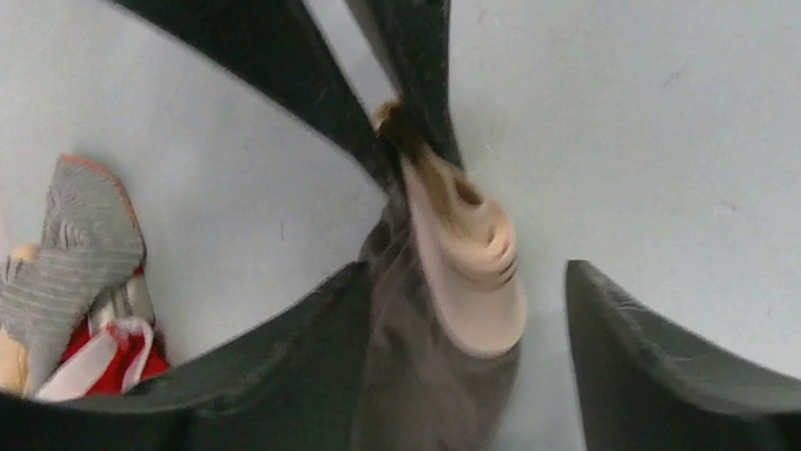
[request] How far off is the brown fabric at (x=433, y=393) from whoever took this picture in mm?
[reply] Estimated at 182 millimetres.
[request] Give the horizontal offset in the image from the fingertips to the brown fabric at (x=433, y=393). (in mm)
[reply] Roughly 10 millimetres to the left for the brown fabric at (x=433, y=393).
